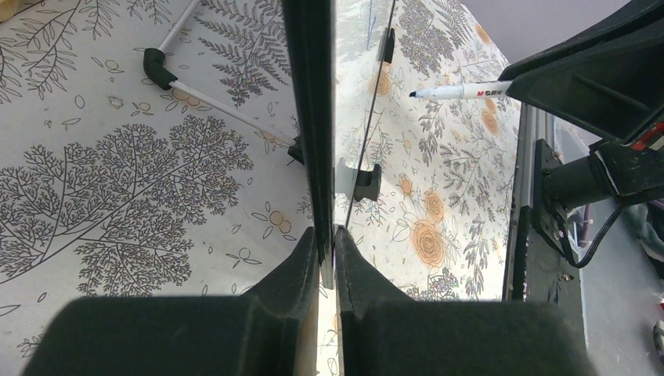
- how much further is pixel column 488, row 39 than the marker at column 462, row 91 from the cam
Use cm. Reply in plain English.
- 38 centimetres behind.
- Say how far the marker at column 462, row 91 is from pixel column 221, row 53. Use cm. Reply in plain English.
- About 16 centimetres, straight-line.
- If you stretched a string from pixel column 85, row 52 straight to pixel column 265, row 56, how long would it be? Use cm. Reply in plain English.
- Close to 12 centimetres.
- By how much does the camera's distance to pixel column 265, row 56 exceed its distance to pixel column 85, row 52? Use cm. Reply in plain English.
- 8 centimetres.
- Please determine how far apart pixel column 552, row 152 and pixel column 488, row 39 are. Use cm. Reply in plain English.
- About 23 centimetres.
